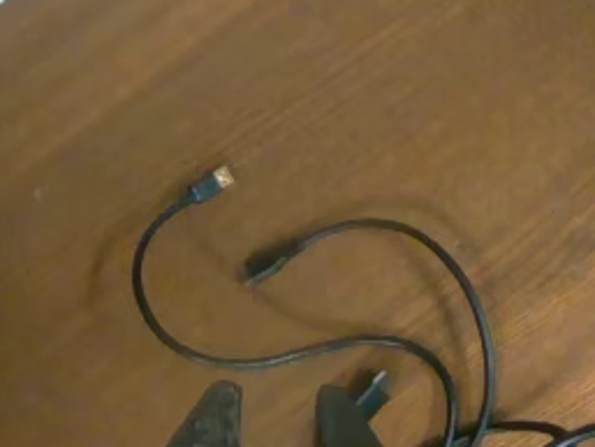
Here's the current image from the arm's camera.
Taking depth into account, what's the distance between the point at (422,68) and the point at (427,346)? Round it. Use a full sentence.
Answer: Measured in 3D, the distance from the point at (422,68) to the point at (427,346) is 18 cm.
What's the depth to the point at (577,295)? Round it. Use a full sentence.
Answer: Along the camera's viewing axis, the point at (577,295) is 43 cm out.
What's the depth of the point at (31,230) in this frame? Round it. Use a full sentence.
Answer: Measured from the camera, the point at (31,230) is 56 cm away.
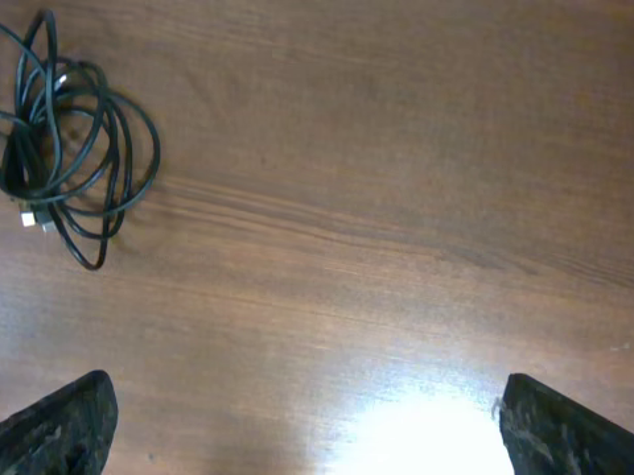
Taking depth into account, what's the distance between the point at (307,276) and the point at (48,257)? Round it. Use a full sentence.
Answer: Measured in 3D, the distance from the point at (307,276) to the point at (48,257) is 25 cm.
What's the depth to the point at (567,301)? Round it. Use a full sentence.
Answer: Along the camera's viewing axis, the point at (567,301) is 43 cm out.
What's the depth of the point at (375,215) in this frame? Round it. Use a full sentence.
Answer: Measured from the camera, the point at (375,215) is 42 cm away.
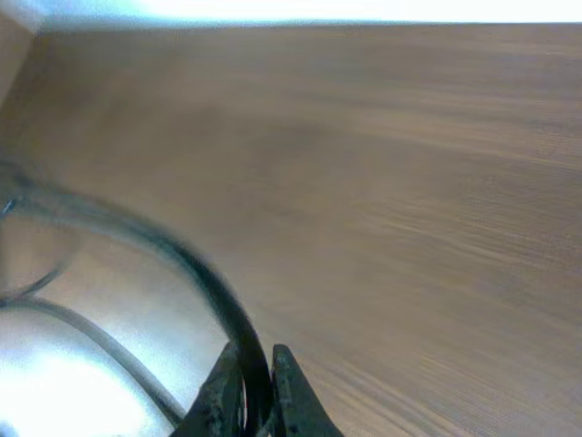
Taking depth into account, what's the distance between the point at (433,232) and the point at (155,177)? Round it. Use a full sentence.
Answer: Measured in 3D, the distance from the point at (433,232) to the point at (155,177) is 39 cm.
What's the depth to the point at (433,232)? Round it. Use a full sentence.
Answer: Along the camera's viewing axis, the point at (433,232) is 40 cm out.
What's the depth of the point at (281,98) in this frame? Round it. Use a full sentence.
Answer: Measured from the camera, the point at (281,98) is 52 cm away.
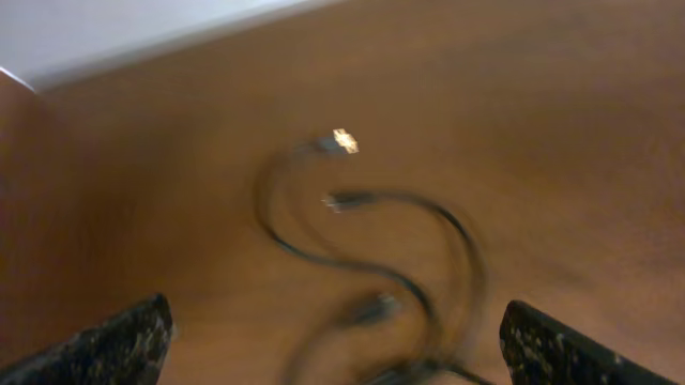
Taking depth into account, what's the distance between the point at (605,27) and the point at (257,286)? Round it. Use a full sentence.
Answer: Measured in 3D, the distance from the point at (605,27) to the point at (257,286) is 44 cm.
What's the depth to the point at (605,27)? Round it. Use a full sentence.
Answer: Along the camera's viewing axis, the point at (605,27) is 36 cm out.
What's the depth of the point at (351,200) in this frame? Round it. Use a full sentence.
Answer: Measured from the camera, the point at (351,200) is 34 cm away.
